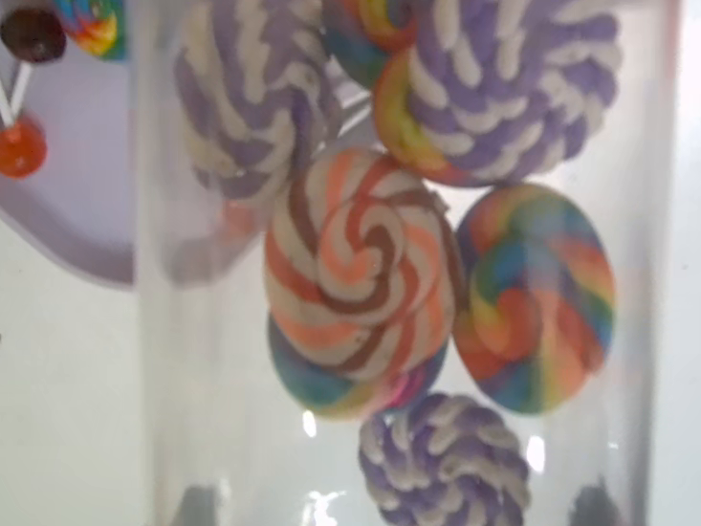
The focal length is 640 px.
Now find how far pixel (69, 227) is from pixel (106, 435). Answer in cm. About 9.3 centimeters
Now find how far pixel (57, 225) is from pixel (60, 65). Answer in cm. About 5.4 centimeters
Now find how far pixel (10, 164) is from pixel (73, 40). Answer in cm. About 3.9 centimeters
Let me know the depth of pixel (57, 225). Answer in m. About 0.216 meters
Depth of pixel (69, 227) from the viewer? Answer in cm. About 21.7 centimeters
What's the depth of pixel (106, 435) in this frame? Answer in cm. About 27.4 centimeters
